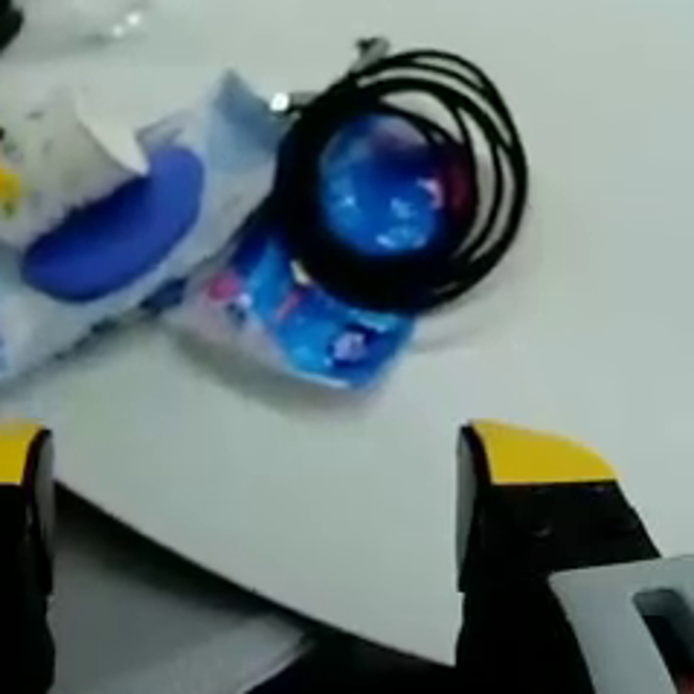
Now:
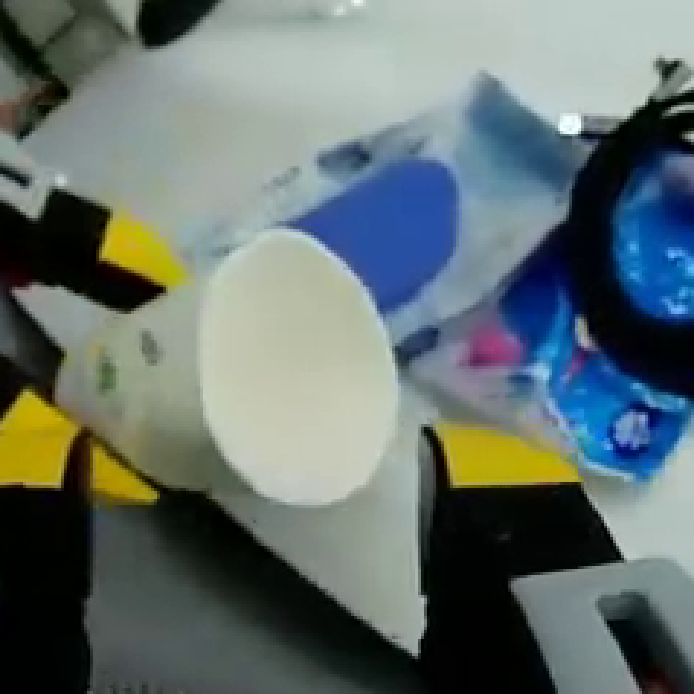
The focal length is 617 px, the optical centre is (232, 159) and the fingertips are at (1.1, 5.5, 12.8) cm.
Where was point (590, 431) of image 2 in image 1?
[310, 351]
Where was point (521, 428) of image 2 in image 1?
[242, 352]
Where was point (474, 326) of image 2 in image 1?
[211, 276]
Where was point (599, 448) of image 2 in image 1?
[320, 364]
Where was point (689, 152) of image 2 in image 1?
[390, 113]
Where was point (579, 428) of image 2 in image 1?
[299, 349]
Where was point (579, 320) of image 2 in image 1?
[295, 262]
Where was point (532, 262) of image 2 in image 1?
[256, 219]
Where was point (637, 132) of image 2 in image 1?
[336, 101]
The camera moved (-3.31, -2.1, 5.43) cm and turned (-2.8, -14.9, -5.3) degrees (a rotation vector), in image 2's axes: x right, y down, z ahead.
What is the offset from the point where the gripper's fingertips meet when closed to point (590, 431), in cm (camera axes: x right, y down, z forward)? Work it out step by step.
Match in image 1: (310, 351)
Lens distortion: too large to triangulate
Estimated depth ~ 15.7 cm
Right of the camera ~ 11.3 cm
Down from the camera ~ 8.6 cm
From the fingertips = (right, down, depth) - fingertips = (11.3, 8.6, 15.7) - (1.1, 5.5, 12.8) = (10.2, 3.1, 2.9) cm
If I closed now, would that point be between the fingertips? no
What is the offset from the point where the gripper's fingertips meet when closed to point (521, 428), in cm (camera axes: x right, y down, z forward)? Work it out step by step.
Match in image 1: (242, 352)
Lens distortion: too large to triangulate
Estimated depth ~ 17.2 cm
Right of the camera ~ 9.4 cm
Down from the camera ~ 8.8 cm
From the fingertips = (right, down, depth) - fingertips = (9.4, 8.8, 17.2) - (1.1, 5.5, 12.8) = (8.3, 3.3, 4.4) cm
If I closed now, would that point be between the fingertips? no
